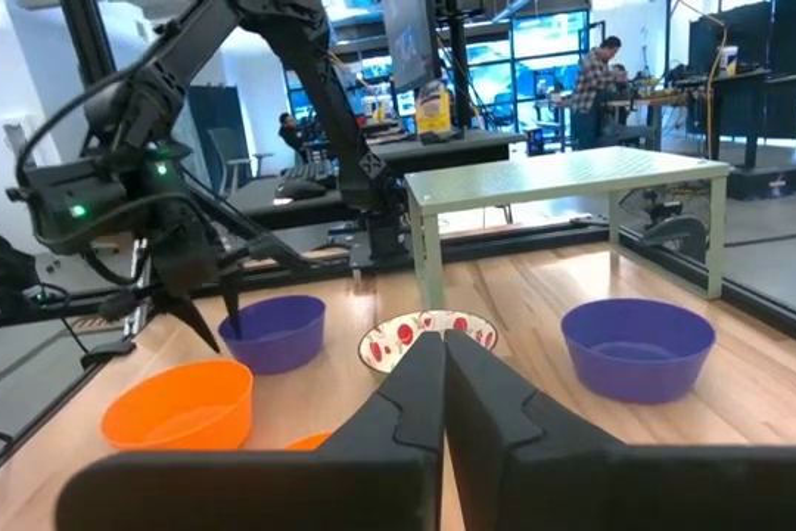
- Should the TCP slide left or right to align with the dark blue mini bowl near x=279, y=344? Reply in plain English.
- Going by the photo, left.
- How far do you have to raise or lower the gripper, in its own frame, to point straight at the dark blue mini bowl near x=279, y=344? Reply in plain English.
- Go 0.186 m down.
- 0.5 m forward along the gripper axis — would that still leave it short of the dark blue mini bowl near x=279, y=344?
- No
